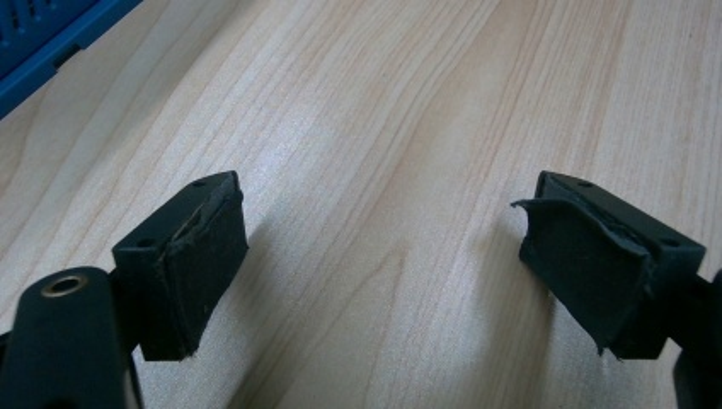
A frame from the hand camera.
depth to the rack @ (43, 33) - 4.8 in
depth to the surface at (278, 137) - 4.5 in
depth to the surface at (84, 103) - 4.7 in
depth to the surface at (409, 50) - 5.2 in
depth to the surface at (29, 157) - 4.4 in
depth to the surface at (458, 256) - 3.9 in
